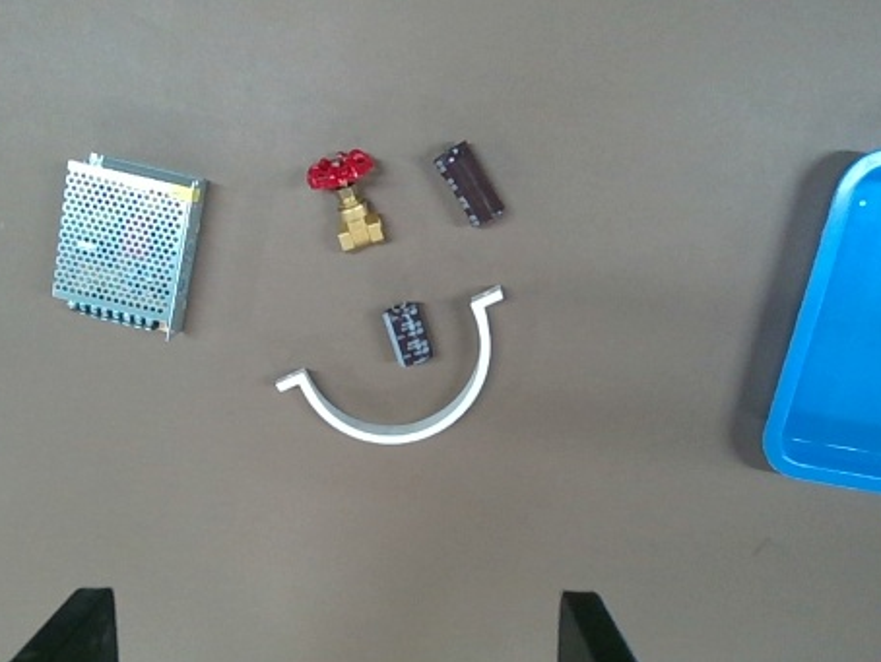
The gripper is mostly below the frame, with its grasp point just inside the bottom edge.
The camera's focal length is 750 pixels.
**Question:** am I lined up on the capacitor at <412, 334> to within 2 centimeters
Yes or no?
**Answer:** No

